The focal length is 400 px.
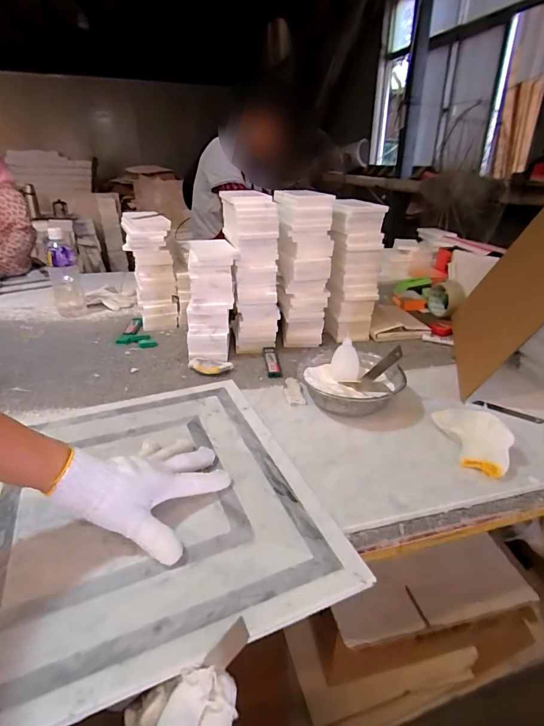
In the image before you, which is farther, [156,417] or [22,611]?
[156,417]

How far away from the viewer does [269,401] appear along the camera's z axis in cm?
64.7

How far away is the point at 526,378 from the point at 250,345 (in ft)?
1.711

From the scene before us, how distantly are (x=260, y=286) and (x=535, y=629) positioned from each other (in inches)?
40.05

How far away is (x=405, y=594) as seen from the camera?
30.63 inches

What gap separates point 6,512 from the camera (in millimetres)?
420

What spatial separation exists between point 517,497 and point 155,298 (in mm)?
770

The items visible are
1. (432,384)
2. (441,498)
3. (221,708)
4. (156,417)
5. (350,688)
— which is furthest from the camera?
(350,688)

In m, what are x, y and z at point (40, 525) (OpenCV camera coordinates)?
(-0.234, 0.165, 0.406)

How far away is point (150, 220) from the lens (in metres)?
0.849

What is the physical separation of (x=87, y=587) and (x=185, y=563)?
82mm

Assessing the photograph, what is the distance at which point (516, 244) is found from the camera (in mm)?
858

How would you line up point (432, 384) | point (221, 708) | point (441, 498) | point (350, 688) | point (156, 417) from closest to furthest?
point (221, 708) < point (441, 498) < point (156, 417) < point (432, 384) < point (350, 688)

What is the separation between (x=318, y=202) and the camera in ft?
2.417

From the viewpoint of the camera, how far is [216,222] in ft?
4.987

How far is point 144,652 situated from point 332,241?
69.1 cm

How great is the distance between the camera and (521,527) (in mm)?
907

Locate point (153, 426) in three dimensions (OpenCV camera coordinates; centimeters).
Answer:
(-16.4, 8.9, 55.8)

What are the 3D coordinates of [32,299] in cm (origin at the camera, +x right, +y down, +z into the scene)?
(-64.5, -17.2, 108.1)

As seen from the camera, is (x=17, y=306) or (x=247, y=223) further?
(x=17, y=306)

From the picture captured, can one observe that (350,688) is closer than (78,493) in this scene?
No

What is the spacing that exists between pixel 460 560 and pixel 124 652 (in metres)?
0.734

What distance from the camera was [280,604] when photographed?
335 mm
